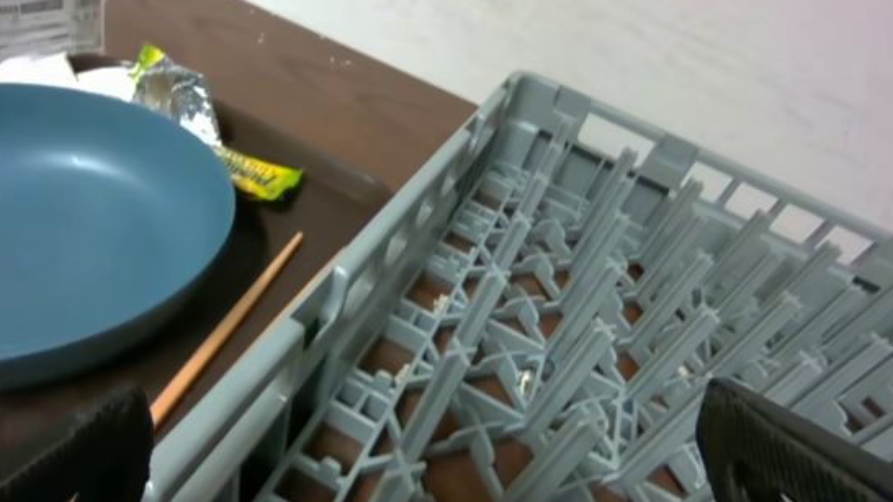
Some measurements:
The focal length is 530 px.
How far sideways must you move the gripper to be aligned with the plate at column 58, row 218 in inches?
left by 8.4
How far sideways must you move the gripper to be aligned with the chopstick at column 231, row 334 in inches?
left by 4.1
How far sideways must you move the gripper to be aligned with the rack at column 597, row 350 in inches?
right by 2.9
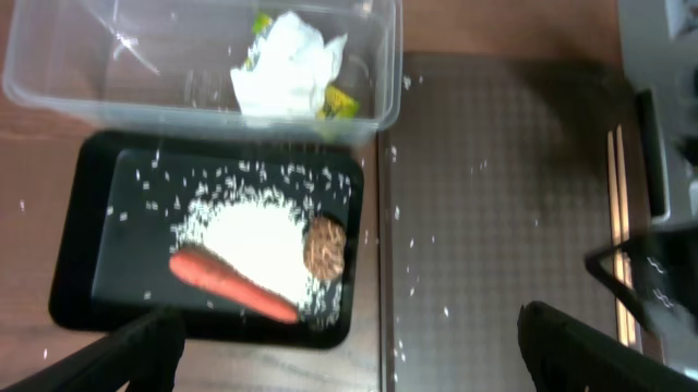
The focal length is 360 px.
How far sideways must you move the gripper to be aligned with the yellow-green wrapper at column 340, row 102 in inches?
left by 0.5
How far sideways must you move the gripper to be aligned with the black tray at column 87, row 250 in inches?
left by 10.3
